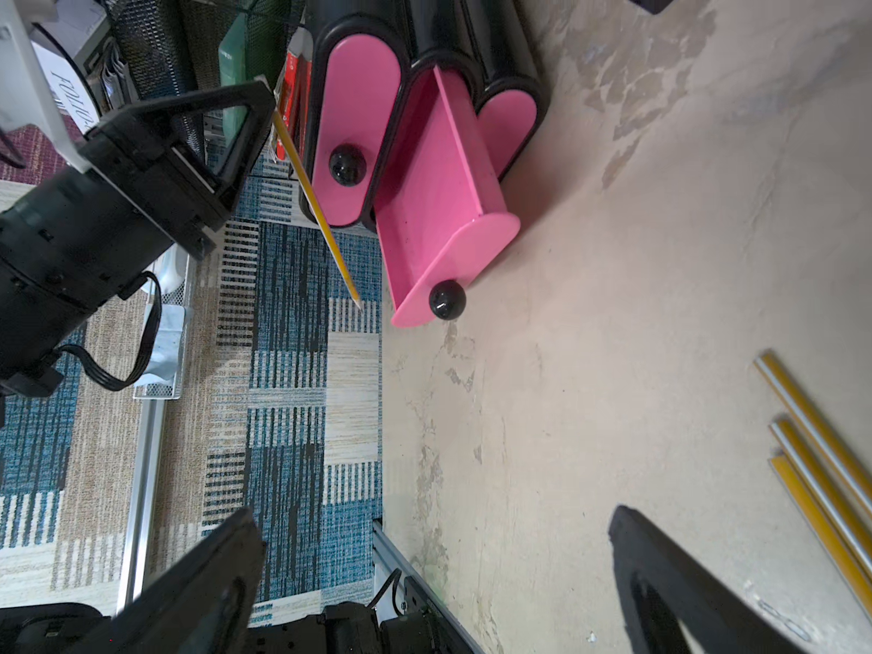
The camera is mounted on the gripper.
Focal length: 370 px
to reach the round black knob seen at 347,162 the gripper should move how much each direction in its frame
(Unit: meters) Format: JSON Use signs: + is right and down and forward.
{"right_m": -0.073, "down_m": -0.064, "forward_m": 0.263}
